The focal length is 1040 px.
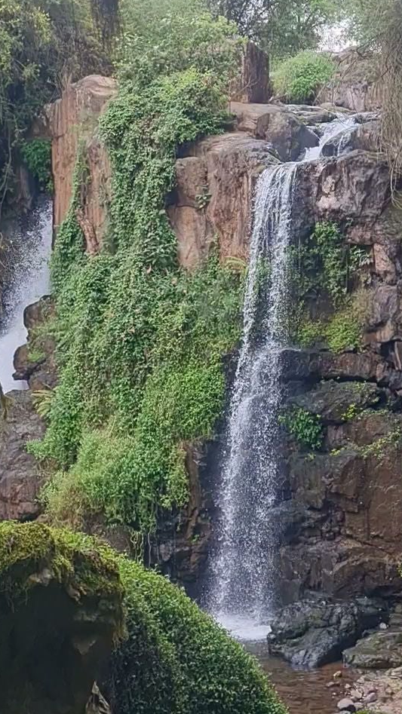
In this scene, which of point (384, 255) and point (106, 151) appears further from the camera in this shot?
point (106, 151)

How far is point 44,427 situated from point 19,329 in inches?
127

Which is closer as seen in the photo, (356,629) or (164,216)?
(356,629)

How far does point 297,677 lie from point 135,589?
399cm

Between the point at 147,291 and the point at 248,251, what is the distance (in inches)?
83.3

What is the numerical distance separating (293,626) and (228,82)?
10.2m

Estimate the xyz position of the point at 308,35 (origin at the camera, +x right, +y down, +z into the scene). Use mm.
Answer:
(2701, -8054, 26469)

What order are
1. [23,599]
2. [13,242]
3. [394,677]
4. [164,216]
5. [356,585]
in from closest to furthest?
[23,599]
[394,677]
[356,585]
[164,216]
[13,242]

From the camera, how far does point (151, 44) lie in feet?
65.7

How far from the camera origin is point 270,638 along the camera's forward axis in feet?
44.6

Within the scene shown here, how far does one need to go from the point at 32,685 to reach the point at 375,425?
874cm

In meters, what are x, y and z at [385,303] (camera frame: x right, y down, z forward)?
(2.65, -0.77, 15.10)

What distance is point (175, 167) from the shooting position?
710 inches

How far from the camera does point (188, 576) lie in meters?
15.4

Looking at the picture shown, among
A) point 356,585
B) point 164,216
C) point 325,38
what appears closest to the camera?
point 356,585

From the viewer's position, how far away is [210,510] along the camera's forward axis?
15566 millimetres

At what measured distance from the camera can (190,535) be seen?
15524 mm

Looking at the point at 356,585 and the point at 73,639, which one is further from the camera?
the point at 356,585

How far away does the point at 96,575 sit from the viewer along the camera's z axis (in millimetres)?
7301

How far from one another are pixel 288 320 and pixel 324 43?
12861 millimetres

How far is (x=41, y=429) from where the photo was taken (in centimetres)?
1849

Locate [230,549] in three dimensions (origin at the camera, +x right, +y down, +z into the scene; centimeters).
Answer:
(43, 285, 1532)

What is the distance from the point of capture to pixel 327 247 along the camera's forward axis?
52.3ft
